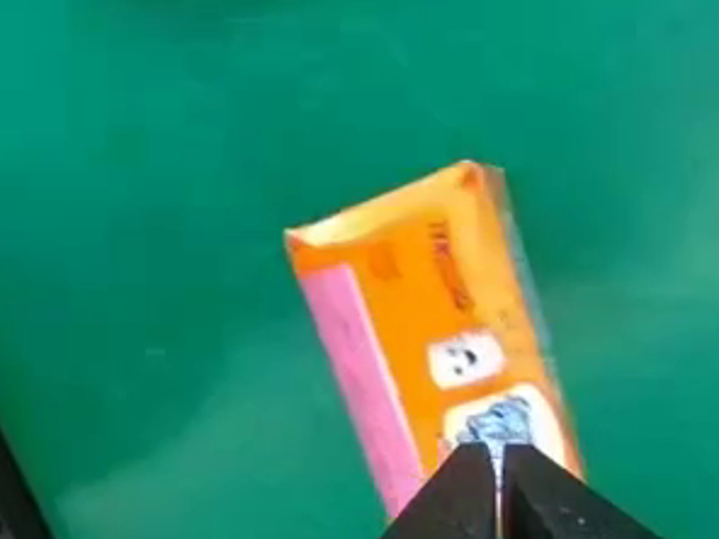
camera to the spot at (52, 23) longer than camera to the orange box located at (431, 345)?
Yes

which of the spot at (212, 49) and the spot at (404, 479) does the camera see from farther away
The spot at (212, 49)

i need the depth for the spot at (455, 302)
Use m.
Approx. 0.151 meters

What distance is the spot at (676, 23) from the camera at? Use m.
Approx. 0.251 meters

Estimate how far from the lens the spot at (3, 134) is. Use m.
Approx. 0.287 meters

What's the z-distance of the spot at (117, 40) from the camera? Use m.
Approx. 0.278 meters

